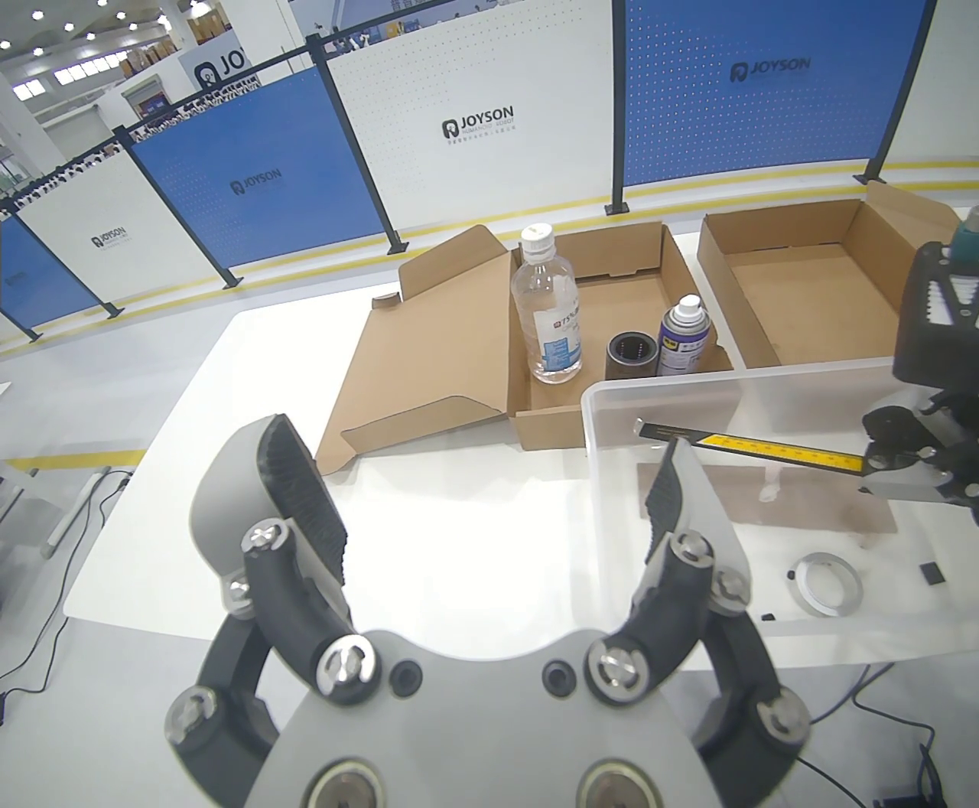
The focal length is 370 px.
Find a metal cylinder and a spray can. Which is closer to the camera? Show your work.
Metal cylinder: pixel (630, 357), depth ≈ 39.8 cm
Spray can: pixel (684, 329), depth ≈ 34.2 cm
Comparison: 34.2 < 39.8
Closer to the camera: spray can
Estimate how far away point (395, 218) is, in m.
2.495
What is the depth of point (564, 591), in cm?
32.2
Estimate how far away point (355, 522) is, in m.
0.410
